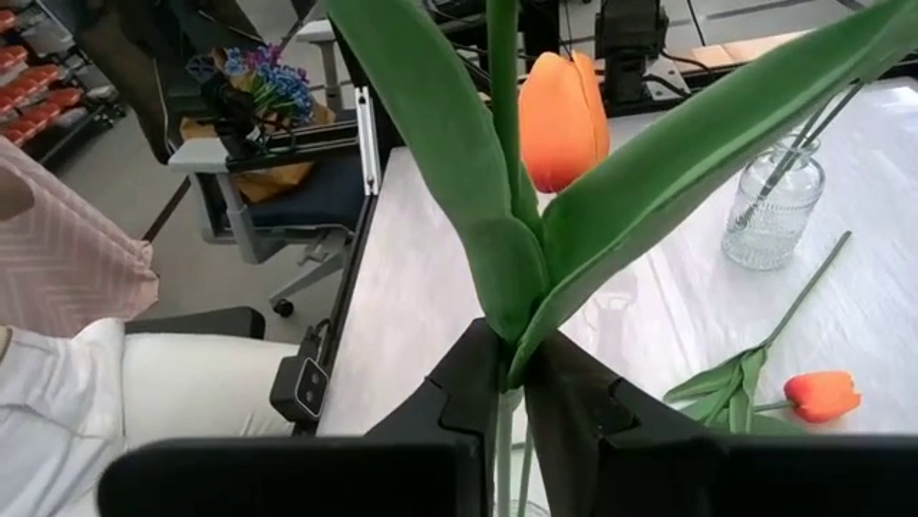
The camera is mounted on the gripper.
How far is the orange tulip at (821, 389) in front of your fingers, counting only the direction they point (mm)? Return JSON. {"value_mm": 185}
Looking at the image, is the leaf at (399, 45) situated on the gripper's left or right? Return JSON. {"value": "left"}
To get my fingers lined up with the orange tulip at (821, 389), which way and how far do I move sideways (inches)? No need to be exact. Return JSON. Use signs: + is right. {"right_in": 10}
